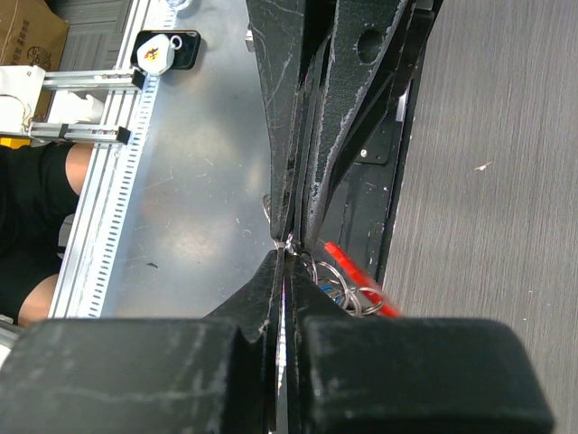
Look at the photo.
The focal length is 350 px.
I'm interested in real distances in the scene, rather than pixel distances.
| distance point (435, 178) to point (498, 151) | 86 mm |
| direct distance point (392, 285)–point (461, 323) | 472 mm |
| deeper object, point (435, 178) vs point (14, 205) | point (14, 205) |
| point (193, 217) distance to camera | 604 mm |
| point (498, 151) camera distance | 467 mm |
